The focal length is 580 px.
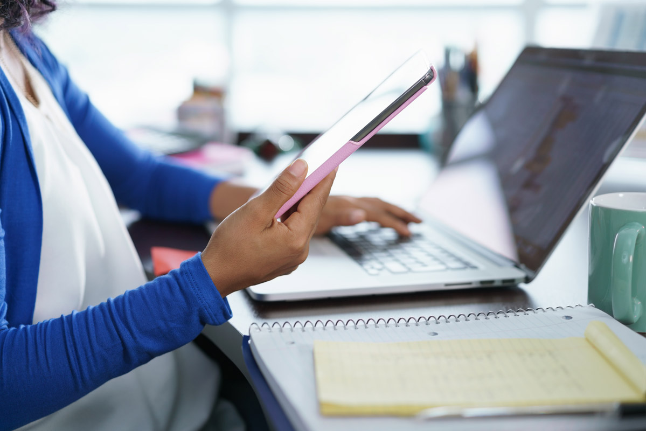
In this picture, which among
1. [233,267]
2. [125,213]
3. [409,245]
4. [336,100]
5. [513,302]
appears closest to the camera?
[233,267]

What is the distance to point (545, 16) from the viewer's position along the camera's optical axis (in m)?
1.69

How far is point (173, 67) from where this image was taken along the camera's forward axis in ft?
5.77

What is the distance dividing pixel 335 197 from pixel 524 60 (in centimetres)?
35

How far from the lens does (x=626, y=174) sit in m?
1.12

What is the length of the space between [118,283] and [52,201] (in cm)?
13

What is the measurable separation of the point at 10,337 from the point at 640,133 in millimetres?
1048

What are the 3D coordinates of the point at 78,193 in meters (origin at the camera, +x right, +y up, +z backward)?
(-0.28, 0.03, -0.67)

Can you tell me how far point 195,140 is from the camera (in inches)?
53.6

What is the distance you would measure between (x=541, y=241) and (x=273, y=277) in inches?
12.2

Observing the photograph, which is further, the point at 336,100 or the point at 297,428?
the point at 336,100

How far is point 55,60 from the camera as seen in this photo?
0.86 meters

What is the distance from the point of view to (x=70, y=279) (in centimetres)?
63

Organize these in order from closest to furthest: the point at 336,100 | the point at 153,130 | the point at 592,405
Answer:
the point at 592,405 < the point at 153,130 < the point at 336,100

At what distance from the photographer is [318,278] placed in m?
0.65

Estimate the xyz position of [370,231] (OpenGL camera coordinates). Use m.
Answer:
(0.07, -0.02, -0.85)

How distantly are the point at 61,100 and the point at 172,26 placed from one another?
0.98 m

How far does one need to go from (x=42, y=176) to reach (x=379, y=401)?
44 cm

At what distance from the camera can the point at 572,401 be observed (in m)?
0.38

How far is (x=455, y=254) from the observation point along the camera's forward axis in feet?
2.42

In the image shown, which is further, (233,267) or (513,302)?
(513,302)

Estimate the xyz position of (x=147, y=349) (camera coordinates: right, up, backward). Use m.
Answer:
(-0.16, -0.12, -0.51)

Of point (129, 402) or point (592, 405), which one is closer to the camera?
point (592, 405)
